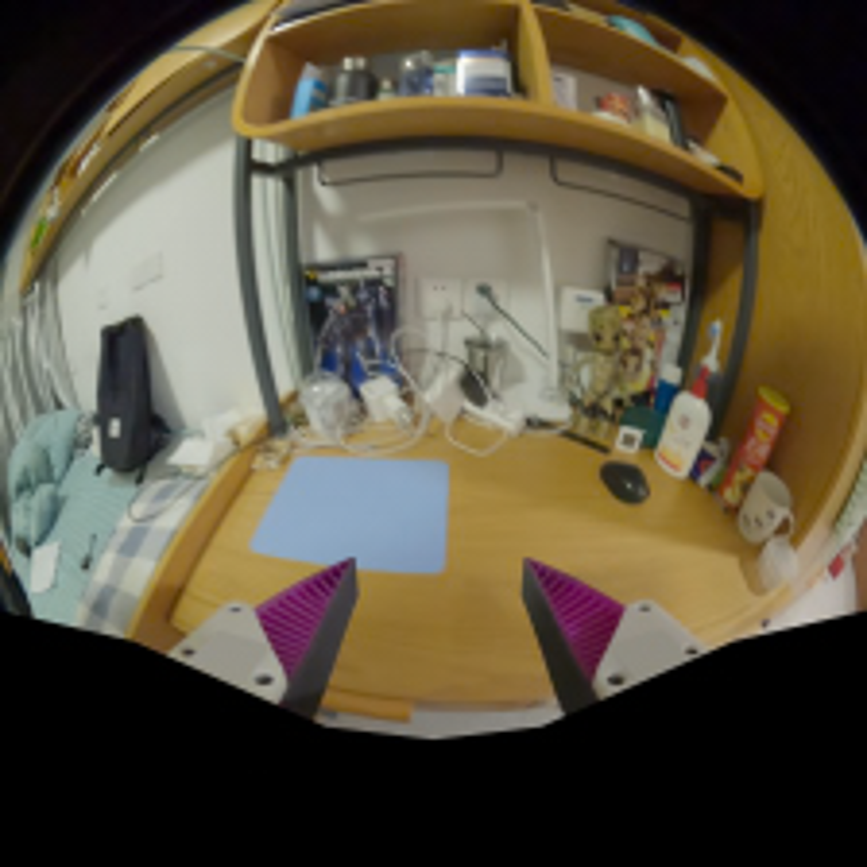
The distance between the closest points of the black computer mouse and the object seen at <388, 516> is 24.1 centimetres.
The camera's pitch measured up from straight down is 56°.
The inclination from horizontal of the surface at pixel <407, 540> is 1°.
